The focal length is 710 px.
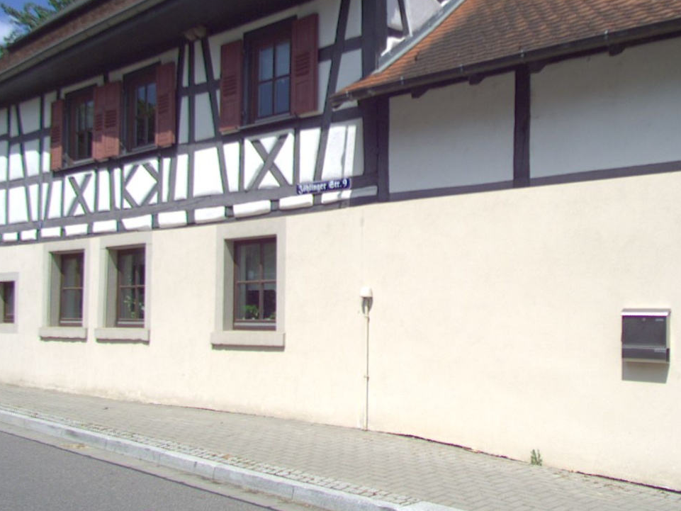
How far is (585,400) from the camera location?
6.09 m

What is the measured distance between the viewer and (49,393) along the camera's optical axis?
38.2 ft

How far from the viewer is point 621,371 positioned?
5.90 metres

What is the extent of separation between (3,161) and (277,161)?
24.4 ft

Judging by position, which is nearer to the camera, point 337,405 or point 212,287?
point 337,405

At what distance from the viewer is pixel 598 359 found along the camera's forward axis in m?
6.04

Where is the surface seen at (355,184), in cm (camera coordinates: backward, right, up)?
(-837, 19, 80)

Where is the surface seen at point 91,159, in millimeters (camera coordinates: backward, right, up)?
(-11959, -3960, 1482)

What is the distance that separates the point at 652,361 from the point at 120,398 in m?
7.77

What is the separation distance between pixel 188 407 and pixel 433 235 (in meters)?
4.42

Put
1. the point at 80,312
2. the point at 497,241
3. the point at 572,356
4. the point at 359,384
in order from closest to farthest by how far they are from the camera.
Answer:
the point at 572,356 → the point at 497,241 → the point at 359,384 → the point at 80,312

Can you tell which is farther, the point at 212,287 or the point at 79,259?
the point at 79,259

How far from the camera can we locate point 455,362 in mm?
7046

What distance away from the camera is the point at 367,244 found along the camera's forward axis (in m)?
7.95

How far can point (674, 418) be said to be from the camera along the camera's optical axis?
5541 mm

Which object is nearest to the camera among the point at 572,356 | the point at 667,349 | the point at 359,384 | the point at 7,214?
the point at 667,349

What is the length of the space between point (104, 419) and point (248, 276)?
2.55 m

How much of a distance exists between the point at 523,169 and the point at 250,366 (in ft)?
13.9

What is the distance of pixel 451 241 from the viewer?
7.18 meters

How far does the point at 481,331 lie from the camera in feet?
22.5

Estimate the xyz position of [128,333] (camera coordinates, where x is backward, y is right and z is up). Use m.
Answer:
(-10.70, -3.09, -1.12)

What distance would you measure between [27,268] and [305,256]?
6.46 metres

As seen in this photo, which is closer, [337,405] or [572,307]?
[572,307]
